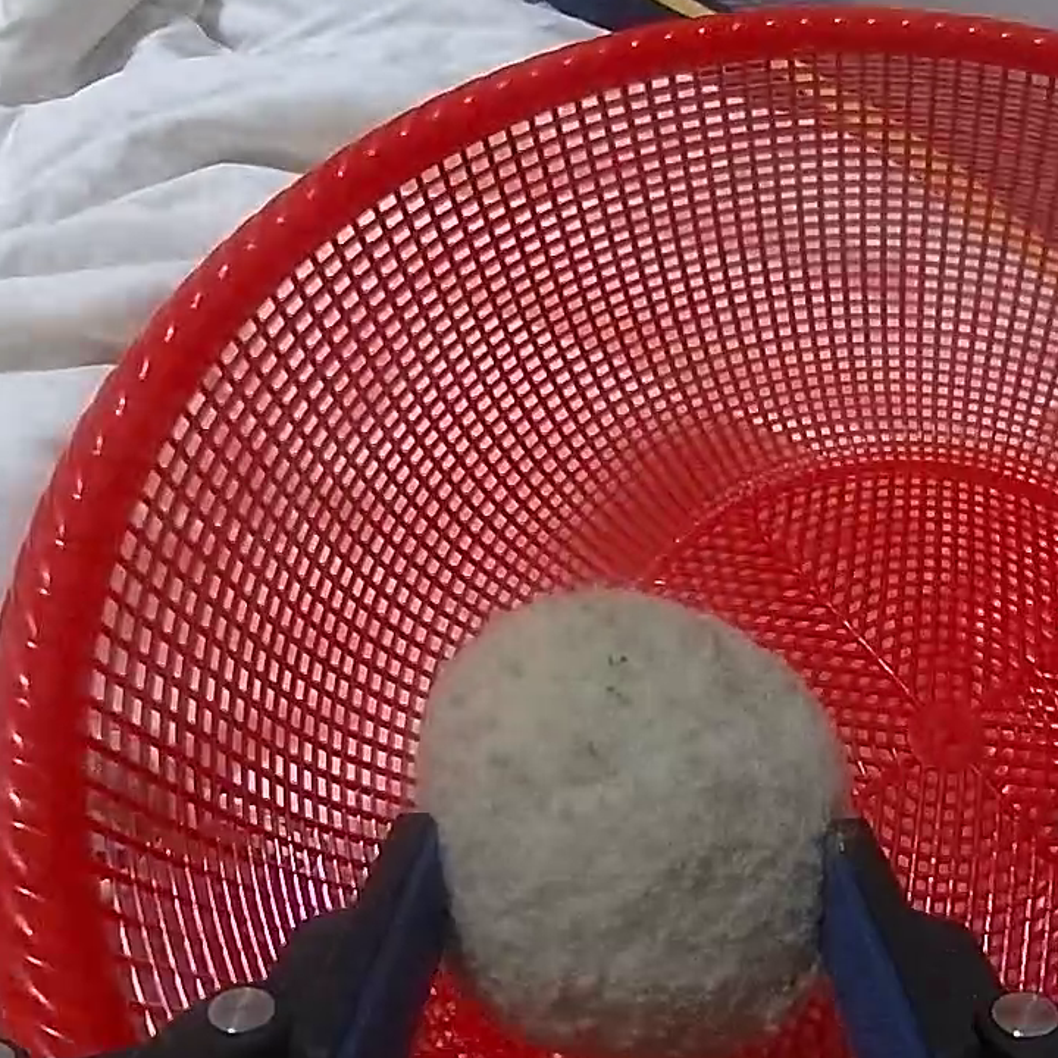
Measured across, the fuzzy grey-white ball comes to 5.1 centimeters.
